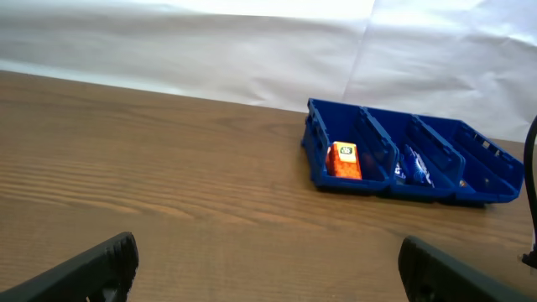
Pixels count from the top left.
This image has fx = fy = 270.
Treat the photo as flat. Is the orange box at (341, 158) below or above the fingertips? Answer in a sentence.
The orange box at (341, 158) appears above the fingertips in the photo.
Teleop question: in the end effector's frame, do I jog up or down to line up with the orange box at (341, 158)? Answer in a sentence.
It's down.
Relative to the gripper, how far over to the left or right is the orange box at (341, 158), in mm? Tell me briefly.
Something like 96 millimeters to the right.
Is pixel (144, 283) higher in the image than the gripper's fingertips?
No.
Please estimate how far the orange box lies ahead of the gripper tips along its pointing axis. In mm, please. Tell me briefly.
282 millimeters in the pointing direction.
